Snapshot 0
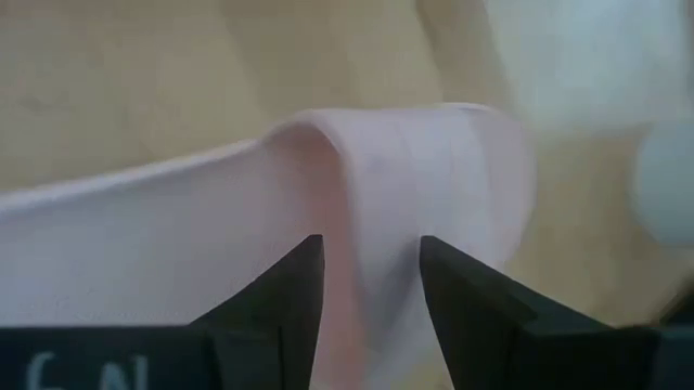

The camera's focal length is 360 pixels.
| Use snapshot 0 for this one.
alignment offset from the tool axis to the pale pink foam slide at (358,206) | Left: 6 mm; up: 10 mm |
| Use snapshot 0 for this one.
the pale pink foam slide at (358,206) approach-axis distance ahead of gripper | 13 mm |
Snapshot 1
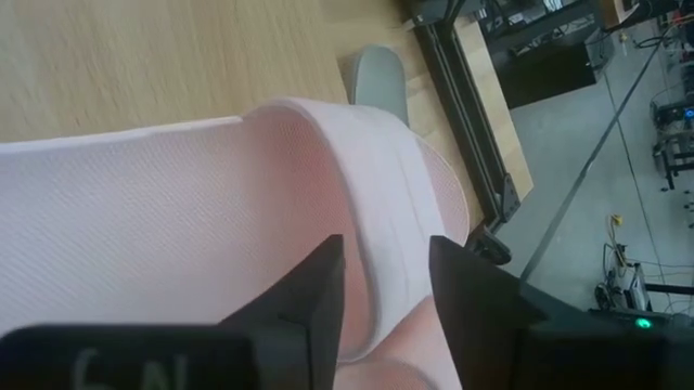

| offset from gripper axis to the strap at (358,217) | Left: 7 mm; up: 9 mm |
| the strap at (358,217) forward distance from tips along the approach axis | 7 mm |
